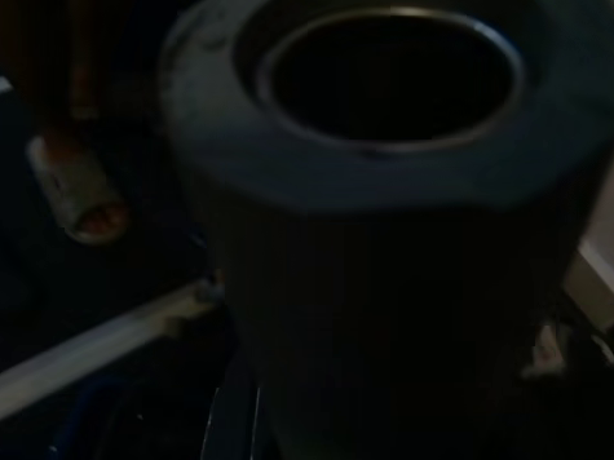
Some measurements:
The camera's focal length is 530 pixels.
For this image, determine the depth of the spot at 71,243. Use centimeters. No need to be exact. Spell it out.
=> Eighty-one centimetres
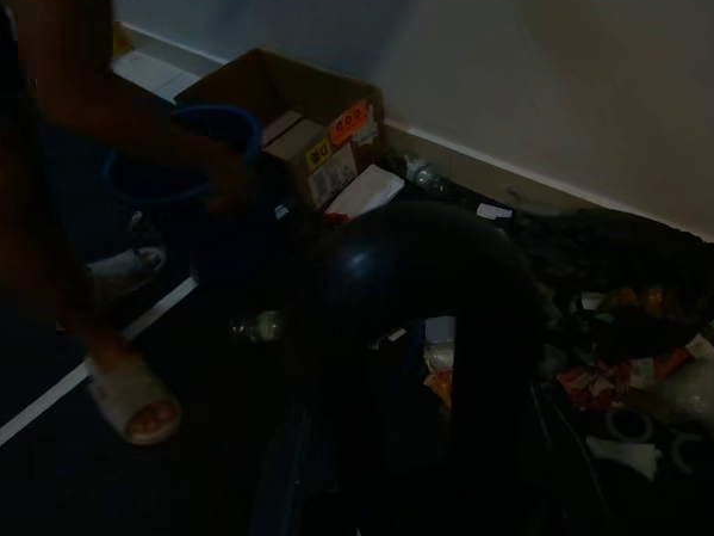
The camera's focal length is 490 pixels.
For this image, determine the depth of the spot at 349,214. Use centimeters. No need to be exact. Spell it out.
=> Ninety-six centimetres
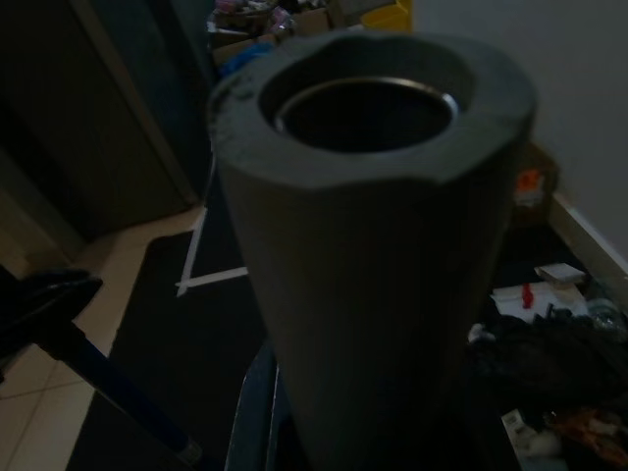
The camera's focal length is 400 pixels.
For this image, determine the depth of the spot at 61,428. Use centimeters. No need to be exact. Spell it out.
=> Ninety-three centimetres
